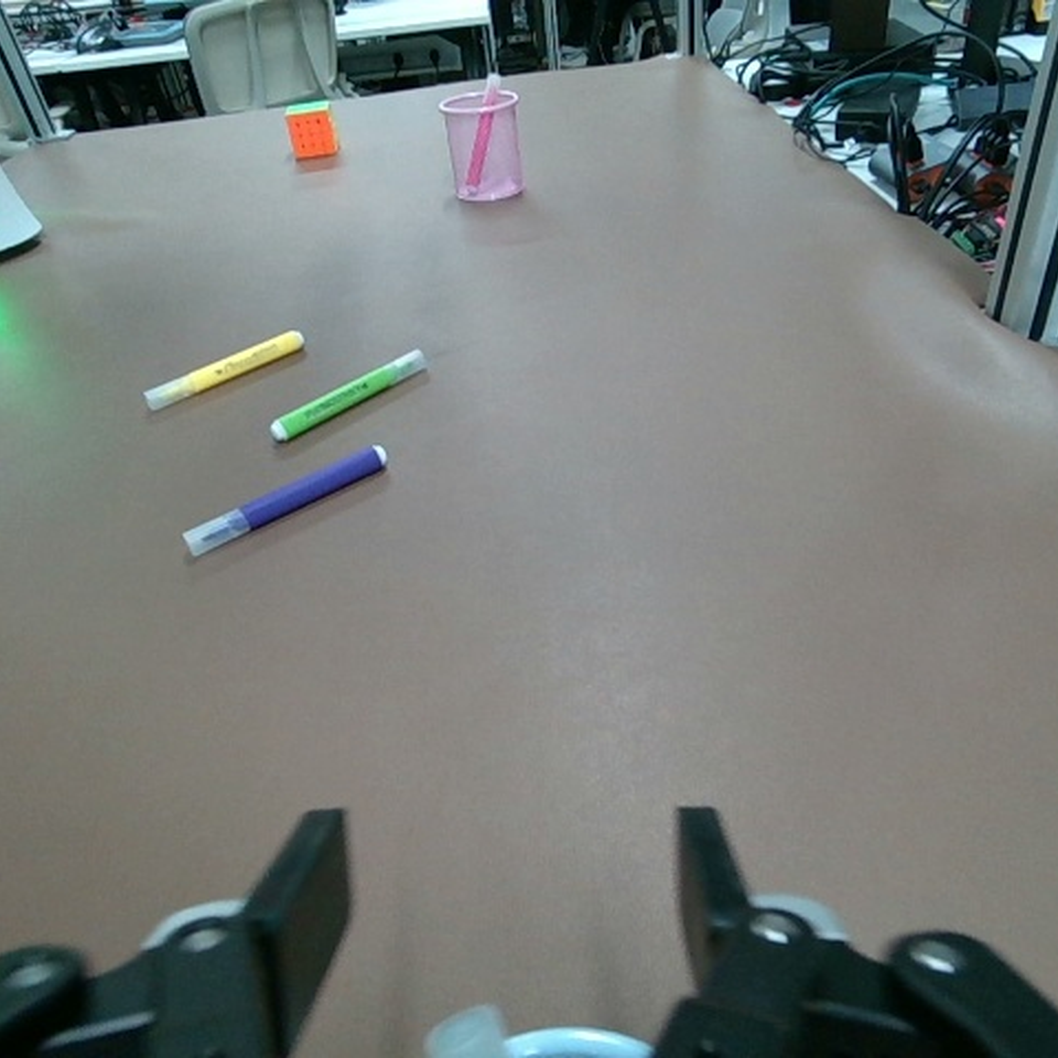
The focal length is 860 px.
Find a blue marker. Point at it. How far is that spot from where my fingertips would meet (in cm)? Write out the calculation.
Where the fingertips would meet: pixel (511, 842), depth ≈ 16.4 cm
Blue marker: pixel (369, 461), depth ≈ 54.2 cm
Forward = object depth - fingertip depth = 54.2 - 16.4 = 37.8 cm
Right of the fingertips ≈ -11.5 cm
Down from the fingertips ≈ -10.5 cm
Straight-line distance = sqrt(forward^2 + right^2 + down^2) = sqrt(37.8^2 + (-11.5)^2 + (-10.5)^2) = 40.9 cm
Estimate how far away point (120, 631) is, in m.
0.451
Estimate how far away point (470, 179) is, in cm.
96.1
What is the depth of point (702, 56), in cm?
151.9
